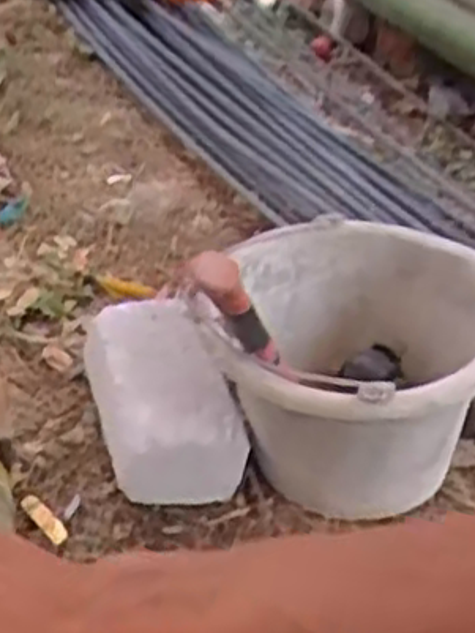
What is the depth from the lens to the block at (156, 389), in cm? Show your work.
Opposite edges: (134, 300), (195, 504)
Physical size parallel to the image plane: about 19.1 cm
Size in pixels = sqrt((195 - 134)^2 + (504 - 300)^2) = 213 px
Focal length: about 1000 px
Distance from the camera = focal length * physical size / size in pixels = 1000 * 19.1 / 213 = 89.7 cm
